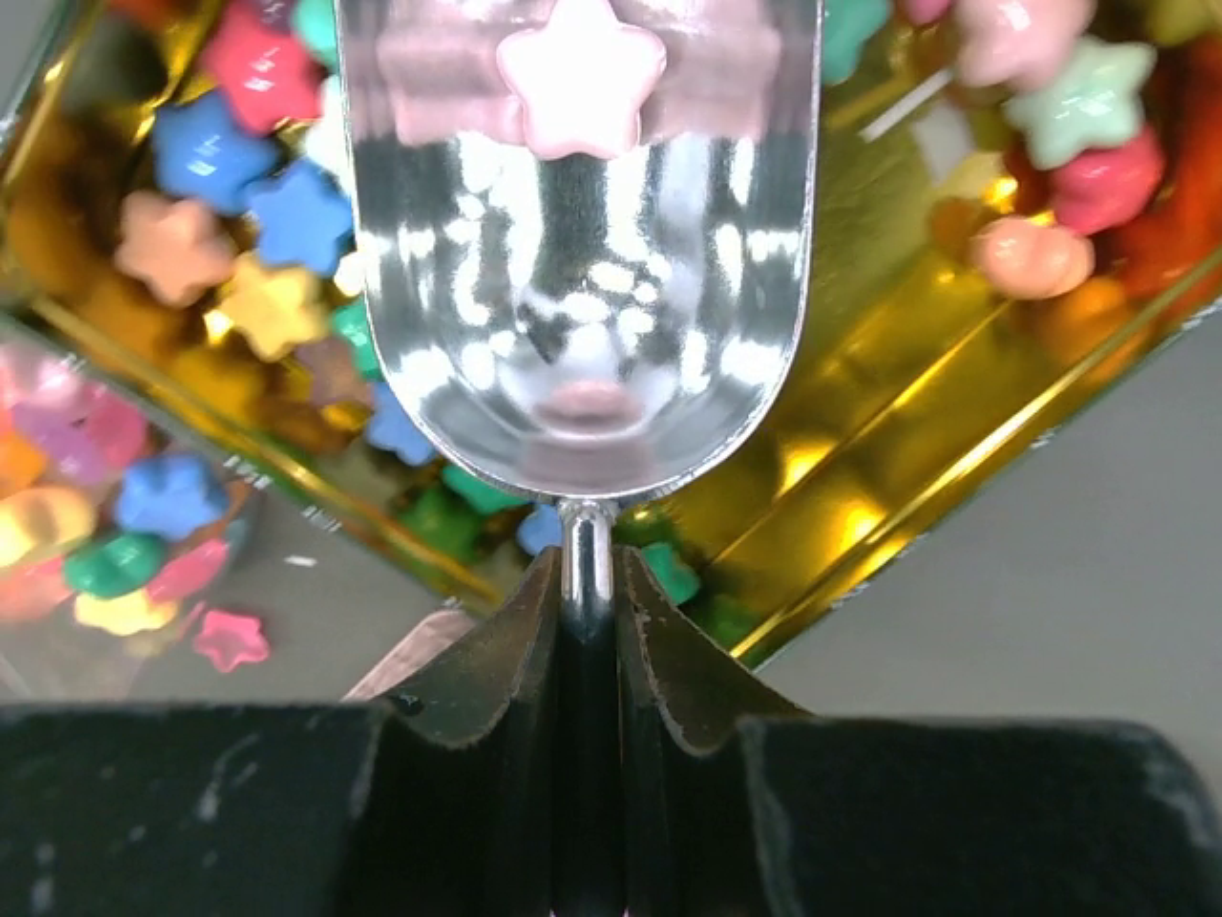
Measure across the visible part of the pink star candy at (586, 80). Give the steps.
Physical size ≈ 2.0 cm
Edge pixels: (506, 80), (657, 80)
Size in pixels = 657 - 506 = 151 px
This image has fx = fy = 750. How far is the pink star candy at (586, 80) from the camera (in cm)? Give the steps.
Distance = focal length · physical size / size in pixels = 750 · 2.0 / 151 = 9.9 cm
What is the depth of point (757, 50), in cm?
9.6
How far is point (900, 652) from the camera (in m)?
0.234
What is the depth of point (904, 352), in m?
0.181
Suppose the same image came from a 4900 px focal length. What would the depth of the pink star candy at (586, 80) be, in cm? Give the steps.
Distance = focal length · physical size / size in pixels = 4900 · 2.0 / 151 = 64.9 cm
